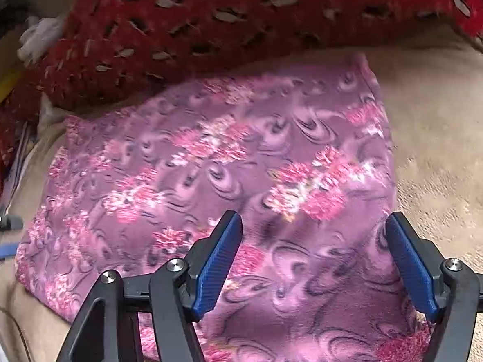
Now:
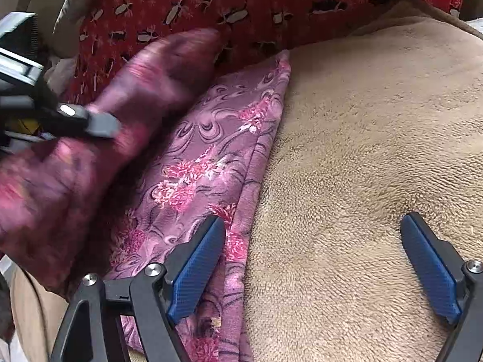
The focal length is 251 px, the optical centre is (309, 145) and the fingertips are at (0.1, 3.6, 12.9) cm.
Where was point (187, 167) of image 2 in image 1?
[305, 170]
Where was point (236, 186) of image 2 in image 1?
[391, 190]
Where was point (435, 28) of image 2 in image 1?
[482, 61]
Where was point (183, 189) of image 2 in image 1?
[322, 196]
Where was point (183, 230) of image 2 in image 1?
[344, 238]
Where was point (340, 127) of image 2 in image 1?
[442, 141]
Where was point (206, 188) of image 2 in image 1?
[363, 192]
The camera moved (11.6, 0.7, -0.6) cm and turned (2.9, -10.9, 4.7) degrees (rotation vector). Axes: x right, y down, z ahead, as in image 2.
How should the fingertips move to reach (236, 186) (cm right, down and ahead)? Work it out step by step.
In image 1: (391, 190)
Lens distortion: small
Corrected for the turn = (391, 190) rotated by (-2.9, 10.9, -4.7) degrees = (454, 198)
Shift in x = 454 − 236 = 218 px
Pixels from centre = 454 − 309 = 145 px
Depth = (focal length × move right − pixels from centre × move ahead) ÷ shift = (251 × 11.6 − 145 × (-0.6)) ÷ 218 = (2911.6 − (-87)) ÷ 218 = 2998.6 ÷ 218 = 13.8 cm
Right of the camera ≈ -4.2 cm
Down from the camera ≈ 2.4 cm
Offset = (right, down, depth) − fingertips = (-4.2, 2.4, 13.8) − (0.1, 3.6, 12.9) = (-4.3, -1.2, 0.9) cm
Is that point where the fingertips would close? maybe
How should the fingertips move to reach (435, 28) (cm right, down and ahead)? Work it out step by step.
In image 1: (482, 61)
Lens distortion: too large to triangulate
Depth ≈ 20.2 cm
Right of the camera ≈ 12.3 cm
Down from the camera ≈ -11.4 cm
Offset = (right, down, depth) − fingertips = (12.3, -11.4, 20.2) − (0.1, 3.6, 12.9) = (12.2, -15.0, 7.3) cm
Is that point where the fingertips would close? no
